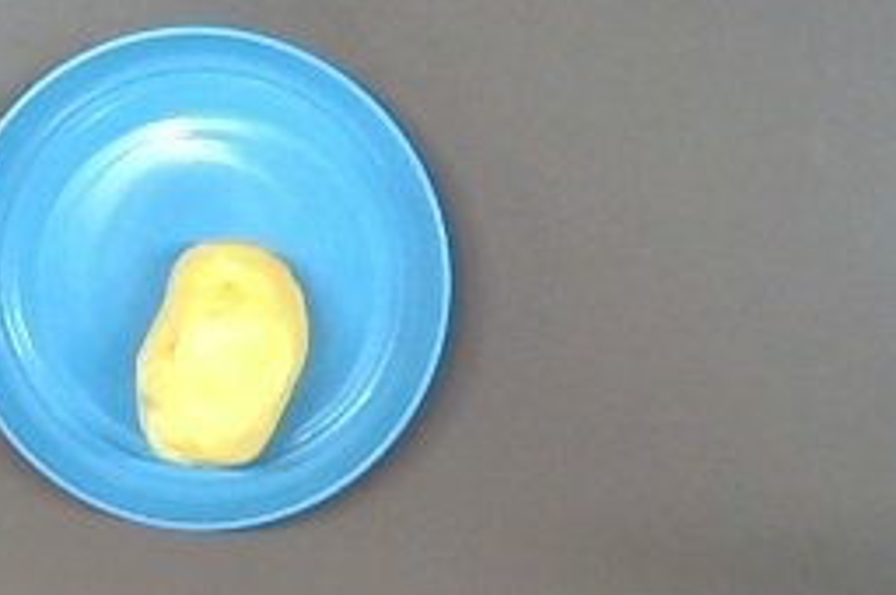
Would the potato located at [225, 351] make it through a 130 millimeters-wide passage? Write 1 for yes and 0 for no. 1
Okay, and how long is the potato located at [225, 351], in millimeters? The longest measurement of the potato located at [225, 351] is around 89 millimeters.
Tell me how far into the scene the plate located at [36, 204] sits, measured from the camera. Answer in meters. In this image, the depth of the plate located at [36, 204] is roughly 0.538 meters.
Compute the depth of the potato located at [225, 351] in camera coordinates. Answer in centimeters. The potato located at [225, 351] is at a depth of 51.0 centimeters.
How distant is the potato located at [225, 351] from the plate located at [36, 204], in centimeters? Between the plate located at [36, 204] and the potato located at [225, 351], the distance is 10.2 centimeters.
